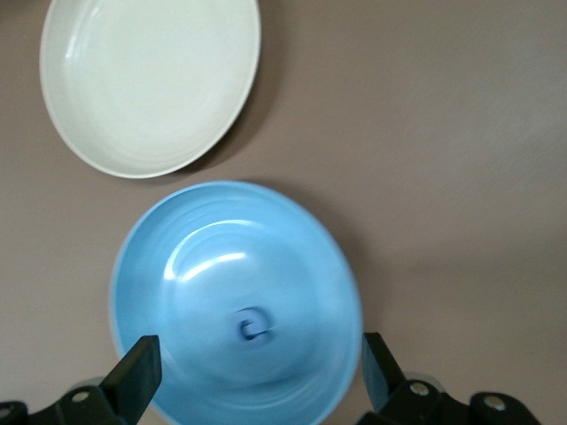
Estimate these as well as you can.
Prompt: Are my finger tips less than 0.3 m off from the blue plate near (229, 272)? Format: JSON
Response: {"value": true}

